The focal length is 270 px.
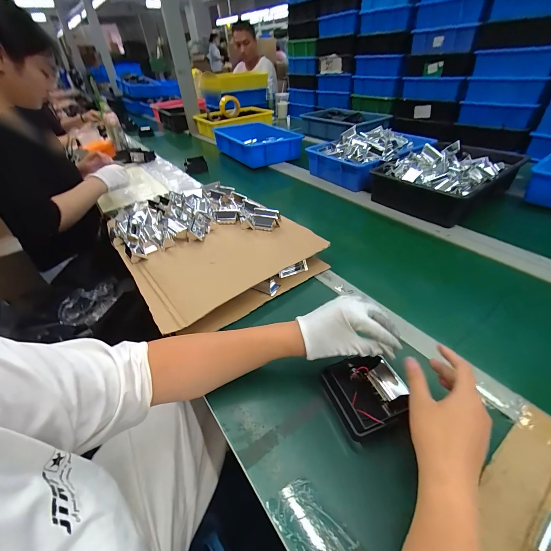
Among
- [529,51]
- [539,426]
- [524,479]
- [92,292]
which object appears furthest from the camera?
[529,51]

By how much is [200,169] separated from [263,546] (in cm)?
127.9

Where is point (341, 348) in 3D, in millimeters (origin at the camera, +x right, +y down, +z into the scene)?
(82, 91, 340)

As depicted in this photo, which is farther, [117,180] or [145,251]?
[117,180]

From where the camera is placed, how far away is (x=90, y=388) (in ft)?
0.957

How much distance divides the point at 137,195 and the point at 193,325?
0.777 m

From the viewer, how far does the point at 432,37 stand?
1.165 metres

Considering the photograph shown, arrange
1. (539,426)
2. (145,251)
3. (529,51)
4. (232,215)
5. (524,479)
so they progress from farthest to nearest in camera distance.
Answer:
1. (529,51)
2. (232,215)
3. (145,251)
4. (539,426)
5. (524,479)

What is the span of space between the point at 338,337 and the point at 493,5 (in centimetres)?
140.0

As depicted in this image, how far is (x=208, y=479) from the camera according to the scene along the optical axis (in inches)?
20.05

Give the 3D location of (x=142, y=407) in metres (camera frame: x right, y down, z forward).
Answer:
(-0.172, 0.170, 0.352)

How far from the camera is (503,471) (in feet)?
0.984

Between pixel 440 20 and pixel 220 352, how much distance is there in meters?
1.607

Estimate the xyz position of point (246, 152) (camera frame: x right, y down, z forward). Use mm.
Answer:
(-124, -529, 1171)

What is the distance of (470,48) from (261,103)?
1194mm

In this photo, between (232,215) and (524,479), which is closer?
(524,479)

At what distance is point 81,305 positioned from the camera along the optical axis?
34.18 inches

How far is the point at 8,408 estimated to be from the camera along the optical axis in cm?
22.3

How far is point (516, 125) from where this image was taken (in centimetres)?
107.5

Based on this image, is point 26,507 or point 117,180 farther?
point 117,180

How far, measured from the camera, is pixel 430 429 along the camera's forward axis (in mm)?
256

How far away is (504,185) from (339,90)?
3.775 feet

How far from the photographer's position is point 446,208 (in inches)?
26.49
